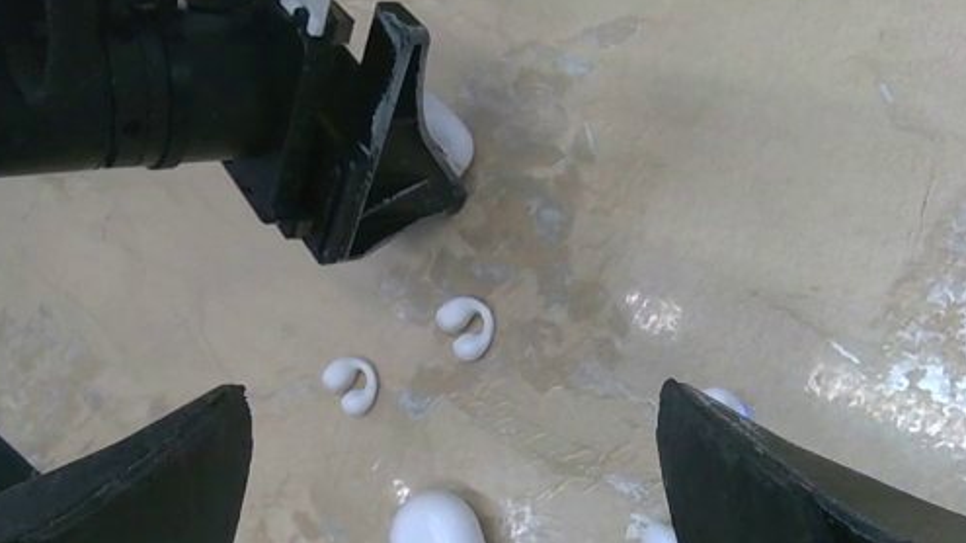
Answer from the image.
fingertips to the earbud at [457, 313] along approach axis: 12.8 cm
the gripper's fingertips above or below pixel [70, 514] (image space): above
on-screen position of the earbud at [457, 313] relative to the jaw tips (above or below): above
